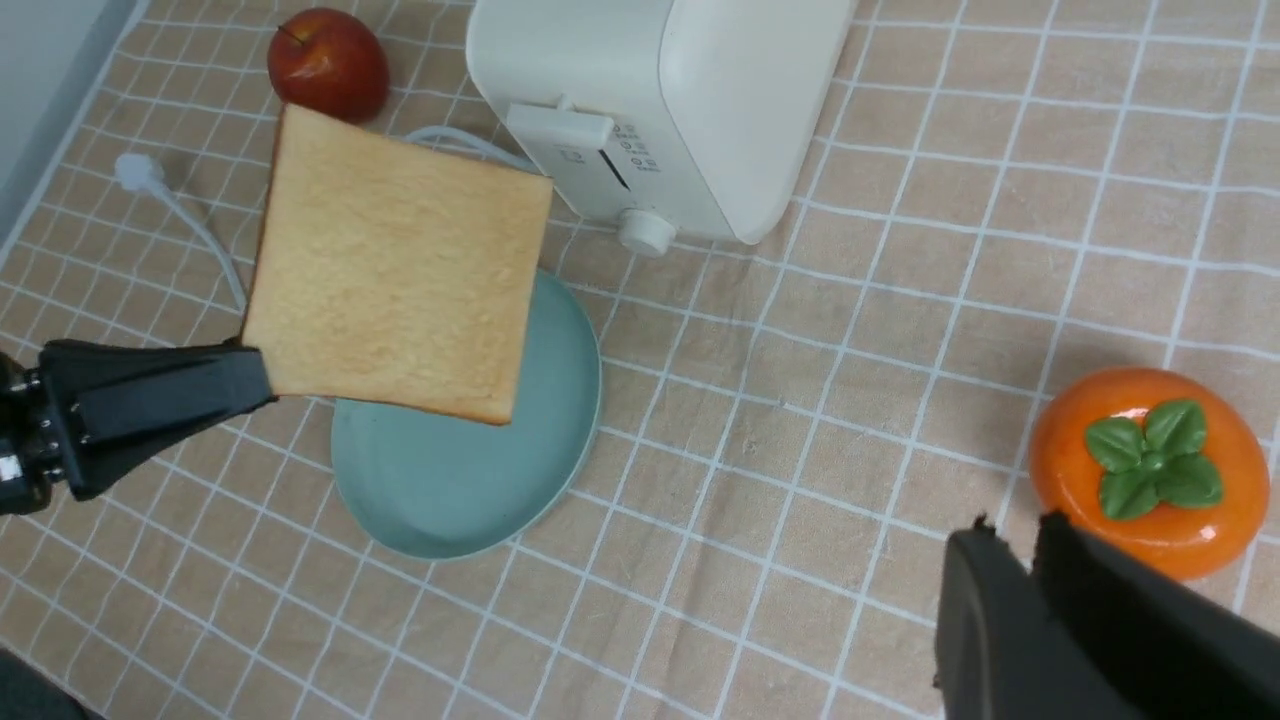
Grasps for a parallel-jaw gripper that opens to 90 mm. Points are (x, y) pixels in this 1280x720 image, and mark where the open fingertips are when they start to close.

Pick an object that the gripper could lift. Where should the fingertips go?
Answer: [[501, 509], [519, 563]]

